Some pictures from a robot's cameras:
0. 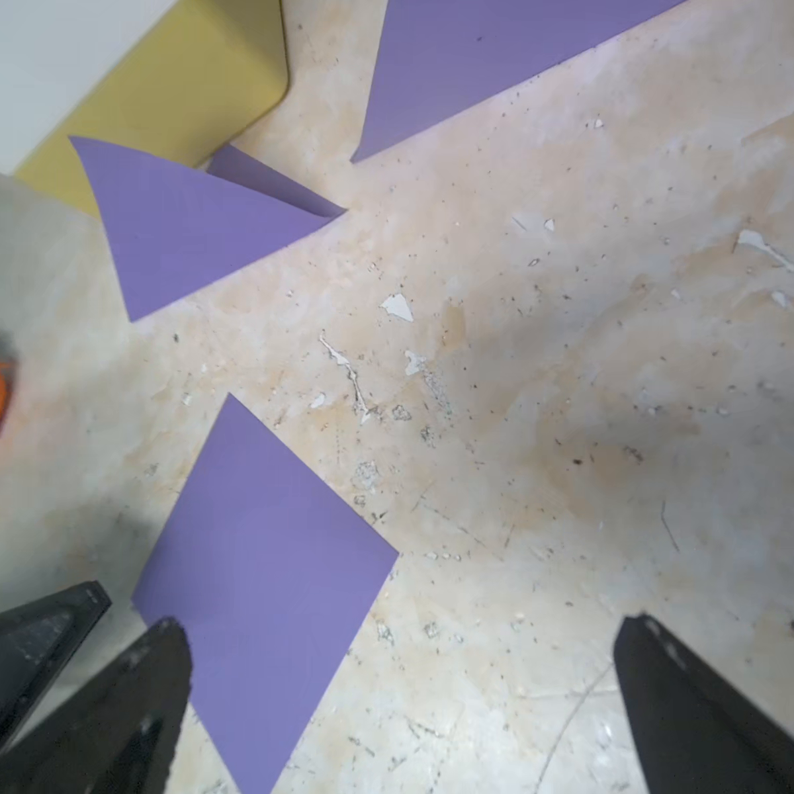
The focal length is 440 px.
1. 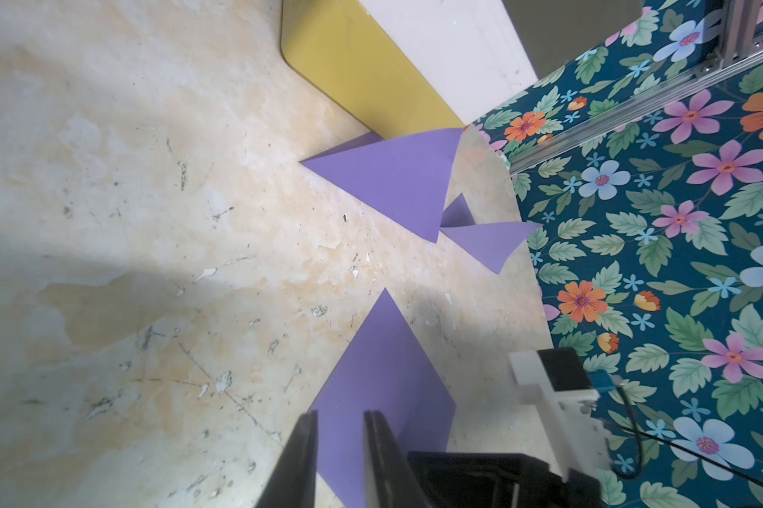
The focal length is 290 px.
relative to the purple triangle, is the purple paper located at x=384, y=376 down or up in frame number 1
down
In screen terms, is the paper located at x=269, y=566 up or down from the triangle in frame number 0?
down
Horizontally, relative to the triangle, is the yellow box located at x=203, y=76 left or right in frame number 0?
left
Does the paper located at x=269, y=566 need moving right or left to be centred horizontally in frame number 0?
right
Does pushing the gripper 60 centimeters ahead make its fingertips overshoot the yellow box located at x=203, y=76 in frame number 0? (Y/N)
Y.
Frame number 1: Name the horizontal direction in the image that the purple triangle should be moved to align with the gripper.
left
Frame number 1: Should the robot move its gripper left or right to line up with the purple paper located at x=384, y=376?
right
